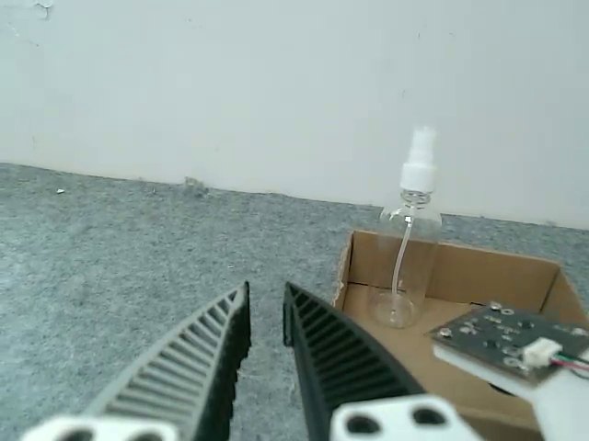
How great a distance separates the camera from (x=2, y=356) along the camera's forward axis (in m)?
0.293

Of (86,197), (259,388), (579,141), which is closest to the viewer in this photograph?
(259,388)

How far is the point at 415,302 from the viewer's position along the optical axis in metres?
0.327

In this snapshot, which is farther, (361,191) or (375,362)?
(361,191)

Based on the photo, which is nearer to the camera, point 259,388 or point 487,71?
point 259,388

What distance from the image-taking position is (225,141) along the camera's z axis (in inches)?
20.19

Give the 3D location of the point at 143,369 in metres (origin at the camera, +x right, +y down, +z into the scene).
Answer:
(-0.033, 0.032, 0.091)

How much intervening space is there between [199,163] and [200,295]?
0.228 metres

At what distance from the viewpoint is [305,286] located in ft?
1.227

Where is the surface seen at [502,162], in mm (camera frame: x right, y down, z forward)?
(239, -69, 475)

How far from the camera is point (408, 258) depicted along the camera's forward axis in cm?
30.5

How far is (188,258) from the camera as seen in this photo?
1.326ft

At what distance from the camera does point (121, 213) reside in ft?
1.562

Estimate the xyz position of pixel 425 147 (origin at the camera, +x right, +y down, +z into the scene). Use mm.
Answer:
(89, -51, 280)

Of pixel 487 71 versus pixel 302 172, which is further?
pixel 302 172

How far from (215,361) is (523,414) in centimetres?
25.6

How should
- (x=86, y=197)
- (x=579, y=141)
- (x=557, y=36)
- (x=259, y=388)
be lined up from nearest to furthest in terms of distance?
(x=259, y=388) < (x=557, y=36) < (x=579, y=141) < (x=86, y=197)

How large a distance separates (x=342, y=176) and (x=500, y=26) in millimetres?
222

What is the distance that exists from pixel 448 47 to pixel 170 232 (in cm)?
34.7

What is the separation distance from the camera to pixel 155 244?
1.387 ft

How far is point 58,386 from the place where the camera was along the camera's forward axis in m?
0.273

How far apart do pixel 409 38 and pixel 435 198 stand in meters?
0.188

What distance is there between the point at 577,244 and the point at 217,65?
1.480 feet
